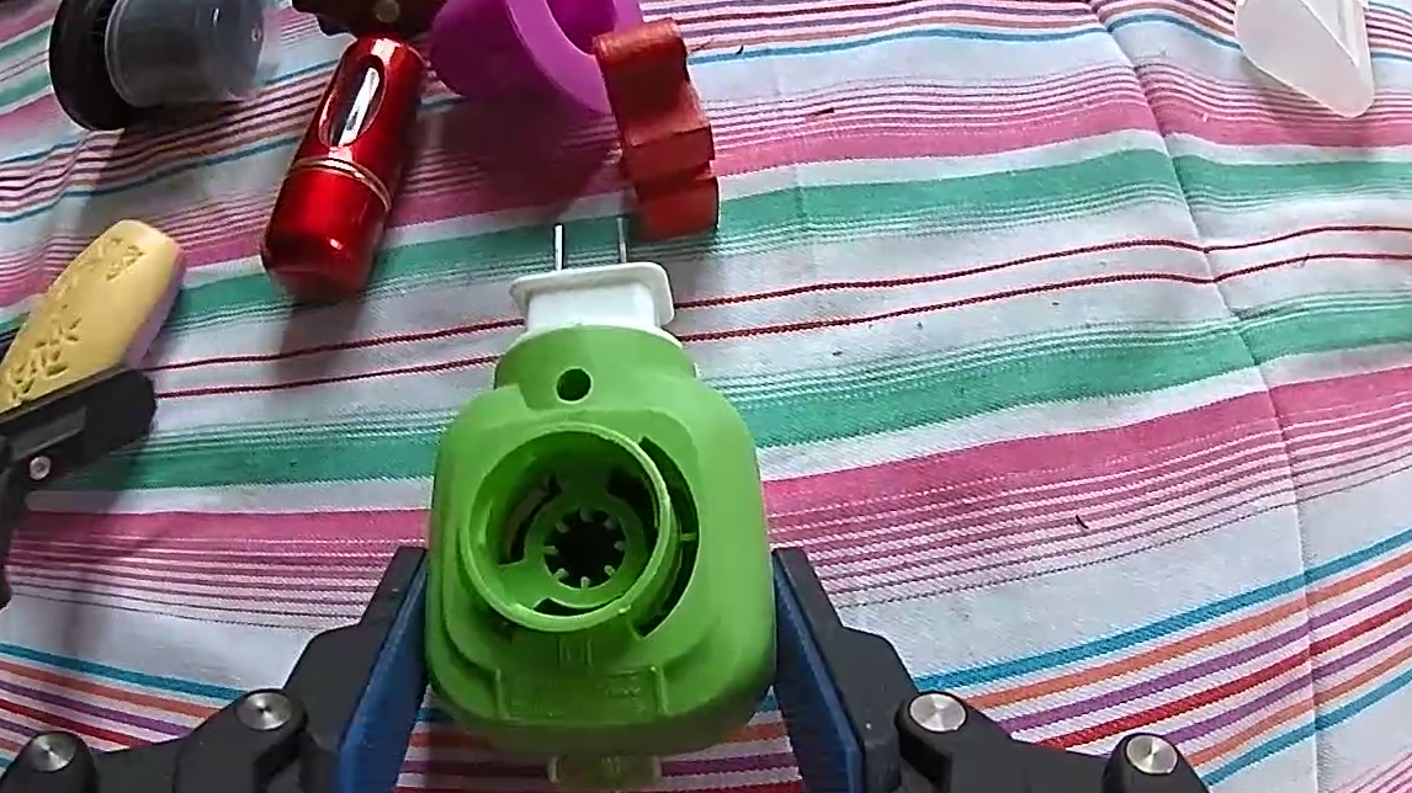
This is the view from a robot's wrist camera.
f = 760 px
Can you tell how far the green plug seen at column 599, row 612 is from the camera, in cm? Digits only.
8.7

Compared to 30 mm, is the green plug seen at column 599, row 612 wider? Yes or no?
Yes

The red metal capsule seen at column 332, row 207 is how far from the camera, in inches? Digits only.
6.1

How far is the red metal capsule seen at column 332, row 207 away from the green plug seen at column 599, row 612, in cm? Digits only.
11.0

